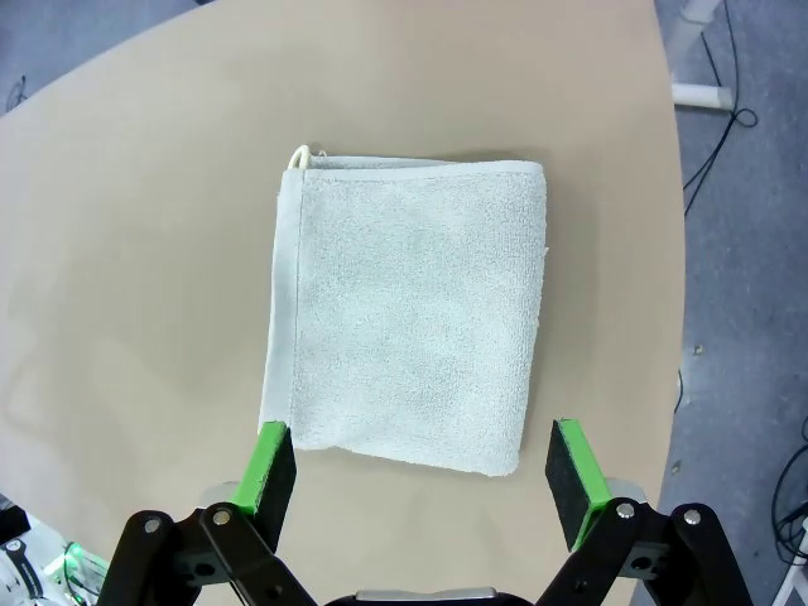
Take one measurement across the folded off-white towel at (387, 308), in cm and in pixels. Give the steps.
Actual size ≈ 16.2 cm
Edge pixels: (271, 299), (538, 321)
Size in pixels = sqrt((538 - 271)^2 + (321 - 299)^2) = 268 px
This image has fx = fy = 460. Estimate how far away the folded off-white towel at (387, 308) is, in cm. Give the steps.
Distance = focal length * actual size / size in pixels = 460 * 16.2 / 268 = 27.8 cm
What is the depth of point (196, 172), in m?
0.33
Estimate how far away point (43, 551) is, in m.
0.62
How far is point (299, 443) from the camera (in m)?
0.27
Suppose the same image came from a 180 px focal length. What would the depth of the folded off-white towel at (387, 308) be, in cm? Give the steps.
Distance = focal length * actual size / size in pixels = 180 * 16.2 / 268 = 10.9 cm
